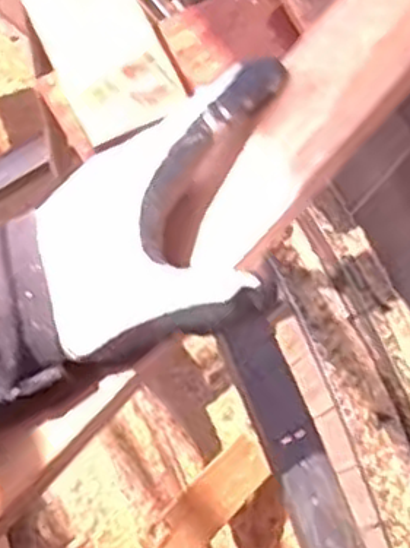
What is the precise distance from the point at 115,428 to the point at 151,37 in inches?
33.29

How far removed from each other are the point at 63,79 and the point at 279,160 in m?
0.195

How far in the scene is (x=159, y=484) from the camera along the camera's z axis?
4.282 ft

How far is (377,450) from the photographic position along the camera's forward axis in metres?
1.088

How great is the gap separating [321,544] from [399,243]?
62.6 cm

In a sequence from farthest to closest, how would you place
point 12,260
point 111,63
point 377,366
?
point 377,366 > point 111,63 > point 12,260

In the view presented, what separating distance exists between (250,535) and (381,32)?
1.007 metres

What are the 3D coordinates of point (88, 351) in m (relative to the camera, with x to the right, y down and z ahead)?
(-0.048, 0.031, 0.377)

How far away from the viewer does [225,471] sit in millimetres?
1220

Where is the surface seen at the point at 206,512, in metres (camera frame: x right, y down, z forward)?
(0.000, 0.294, 1.179)

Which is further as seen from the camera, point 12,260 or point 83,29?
point 83,29

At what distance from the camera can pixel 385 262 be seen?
109.9 centimetres

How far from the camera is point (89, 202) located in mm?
391

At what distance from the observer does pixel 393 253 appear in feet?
3.568

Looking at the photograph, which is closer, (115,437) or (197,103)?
(197,103)

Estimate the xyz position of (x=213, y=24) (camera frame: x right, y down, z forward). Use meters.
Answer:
(0.006, -0.160, 0.572)

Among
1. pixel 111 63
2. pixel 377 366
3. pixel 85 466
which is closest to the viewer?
pixel 111 63

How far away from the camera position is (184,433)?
133.8cm

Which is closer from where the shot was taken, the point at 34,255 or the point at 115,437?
the point at 34,255

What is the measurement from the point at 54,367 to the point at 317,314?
765mm

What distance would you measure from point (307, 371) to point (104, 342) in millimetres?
950

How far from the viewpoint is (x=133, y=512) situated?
4.234 ft

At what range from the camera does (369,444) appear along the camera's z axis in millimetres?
1091
